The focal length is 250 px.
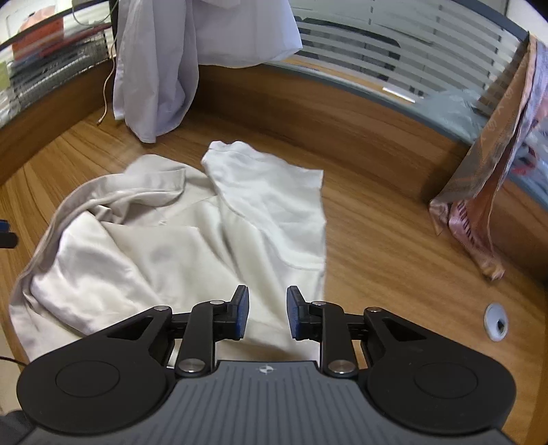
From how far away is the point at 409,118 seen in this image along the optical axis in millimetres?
286

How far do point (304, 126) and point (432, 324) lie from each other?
351mm

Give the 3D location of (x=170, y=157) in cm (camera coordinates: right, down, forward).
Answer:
(-16.2, -14.5, 41.8)

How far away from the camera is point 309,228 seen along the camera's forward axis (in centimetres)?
31.7

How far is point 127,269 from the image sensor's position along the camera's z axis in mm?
256

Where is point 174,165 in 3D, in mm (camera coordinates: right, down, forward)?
(-136, -116, 372)

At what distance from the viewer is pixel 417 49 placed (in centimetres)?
20.9

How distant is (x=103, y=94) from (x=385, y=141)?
714 millimetres

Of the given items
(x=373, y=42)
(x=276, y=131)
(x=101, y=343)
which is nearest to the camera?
(x=101, y=343)

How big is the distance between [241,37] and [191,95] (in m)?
0.150

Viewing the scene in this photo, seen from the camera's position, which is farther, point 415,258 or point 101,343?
point 415,258

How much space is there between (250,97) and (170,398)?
1.560 feet

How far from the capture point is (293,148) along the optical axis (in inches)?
17.14

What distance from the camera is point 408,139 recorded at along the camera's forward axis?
1.005ft

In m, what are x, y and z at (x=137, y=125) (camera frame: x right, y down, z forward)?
(-0.243, -0.224, 0.427)

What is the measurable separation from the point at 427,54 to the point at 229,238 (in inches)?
13.22

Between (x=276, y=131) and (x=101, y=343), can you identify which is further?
(x=276, y=131)

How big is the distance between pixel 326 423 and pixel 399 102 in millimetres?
372

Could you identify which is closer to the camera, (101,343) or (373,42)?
(101,343)

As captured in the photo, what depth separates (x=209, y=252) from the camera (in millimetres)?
276

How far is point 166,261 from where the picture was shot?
0.882ft

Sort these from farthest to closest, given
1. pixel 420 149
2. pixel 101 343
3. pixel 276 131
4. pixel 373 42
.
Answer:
pixel 276 131 > pixel 420 149 > pixel 373 42 > pixel 101 343

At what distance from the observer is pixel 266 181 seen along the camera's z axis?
1.126ft
